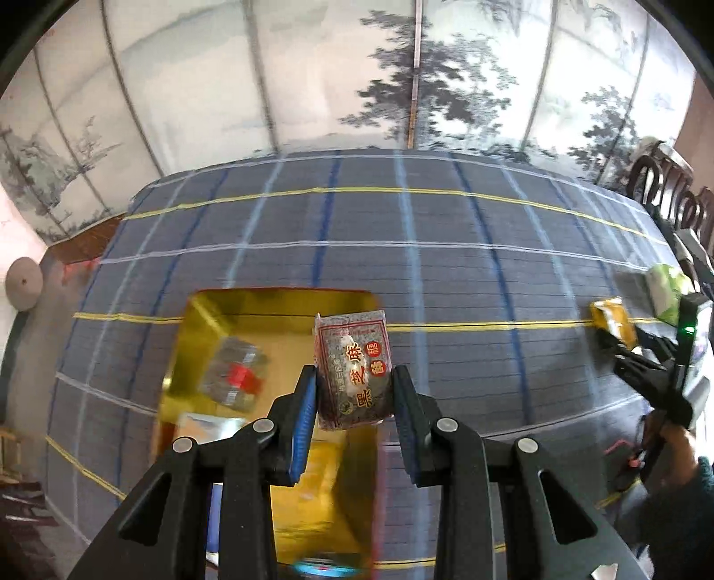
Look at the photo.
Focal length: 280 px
Q: Taking 10 centimeters as the threshold, is the spot at column 510, row 461 beyond it from the camera? True or false?
A: false
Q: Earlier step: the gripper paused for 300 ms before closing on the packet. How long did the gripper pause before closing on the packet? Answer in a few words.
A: 300 ms
Q: What depth would a depth sensor at the camera report for the snack packet located at column 352, row 373?
A: 10.9 centimeters
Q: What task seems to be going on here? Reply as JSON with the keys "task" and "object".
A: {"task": "moving a packet into or out of a box", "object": "clear packet with red labels"}
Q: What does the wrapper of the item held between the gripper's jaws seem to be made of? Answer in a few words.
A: Clear plastic
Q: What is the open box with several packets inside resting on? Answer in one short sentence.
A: The box is resting on a dark checked cloth.
